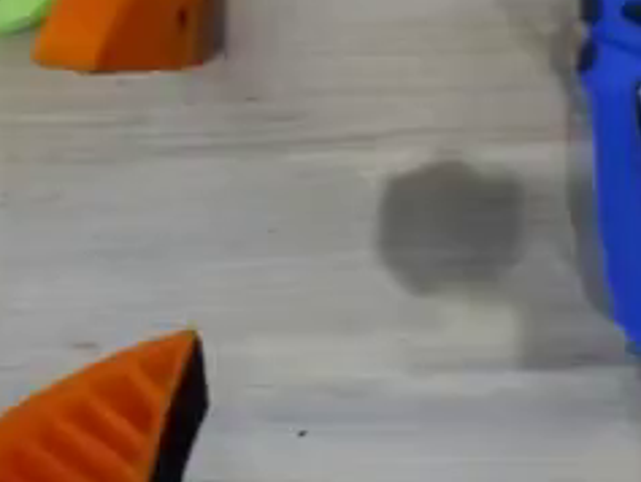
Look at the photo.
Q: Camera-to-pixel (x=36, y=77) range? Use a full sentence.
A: The camera depth at pixel (x=36, y=77) is 16.0 in.
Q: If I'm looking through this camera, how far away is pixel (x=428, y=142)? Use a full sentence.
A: Relative to the camera, pixel (x=428, y=142) sits at a depth of 14.8 in.
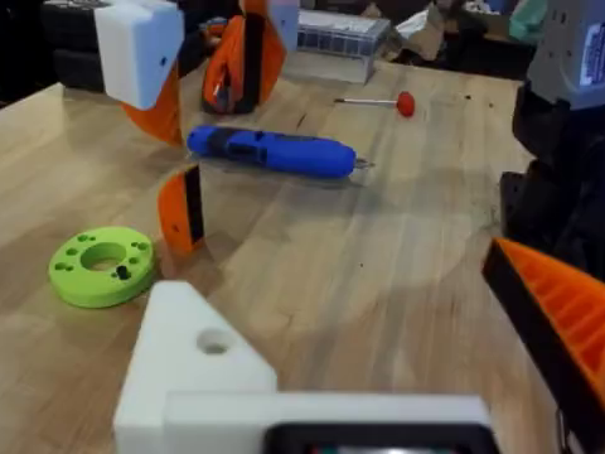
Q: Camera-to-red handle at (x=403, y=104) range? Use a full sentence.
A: The camera depth at the red handle at (x=403, y=104) is 28.5 in.
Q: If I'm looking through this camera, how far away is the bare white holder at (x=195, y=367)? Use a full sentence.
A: Relative to the camera, the bare white holder at (x=195, y=367) sits at a depth of 4.6 in.
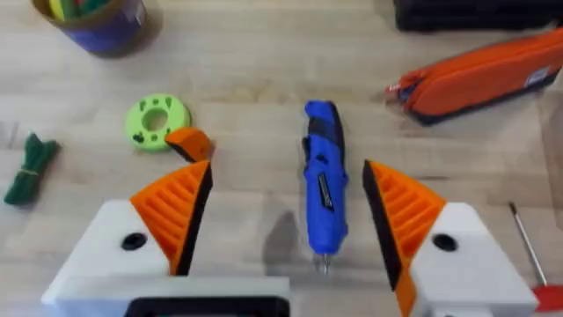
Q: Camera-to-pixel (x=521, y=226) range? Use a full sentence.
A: The camera depth at pixel (x=521, y=226) is 15.7 in.
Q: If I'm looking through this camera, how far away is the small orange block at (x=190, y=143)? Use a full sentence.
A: Relative to the camera, the small orange block at (x=190, y=143) sits at a depth of 15.5 in.
